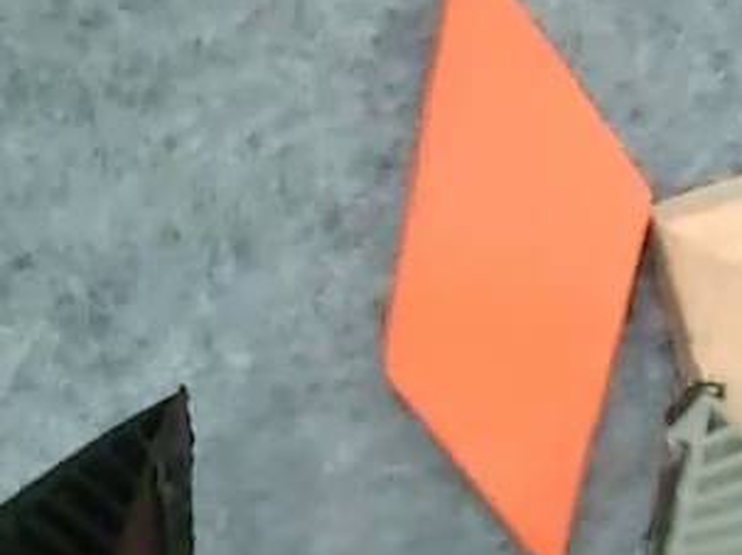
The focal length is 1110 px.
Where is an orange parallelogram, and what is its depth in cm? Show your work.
Position in the image: (527, 227)
Endpoints: (404, 234), (631, 275)
Size in the image = sqrt((631 - 404)^2 + (275 - 234)^2) = 231 px
Real size: about 2.5 cm
Depth = focal length * real size / size in the image = 1110 * 2.5 / 231 = 12.0 cm
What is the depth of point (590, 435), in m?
0.125
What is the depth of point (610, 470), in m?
0.136
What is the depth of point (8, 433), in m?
0.140
